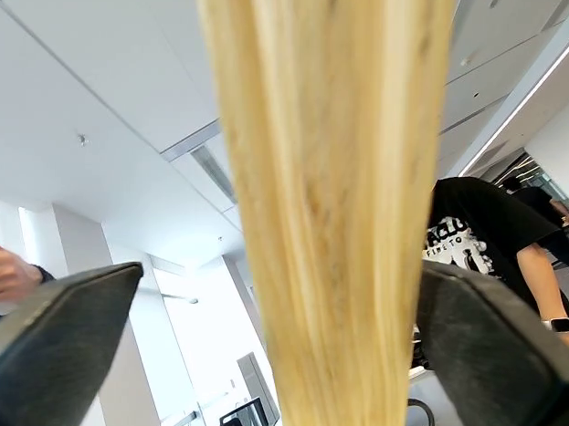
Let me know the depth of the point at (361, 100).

~5.7 centimetres

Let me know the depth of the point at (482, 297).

~6.1 centimetres

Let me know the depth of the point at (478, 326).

~6.0 centimetres

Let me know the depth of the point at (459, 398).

~6.8 centimetres

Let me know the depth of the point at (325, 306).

~7.1 centimetres

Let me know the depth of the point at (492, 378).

~5.6 centimetres

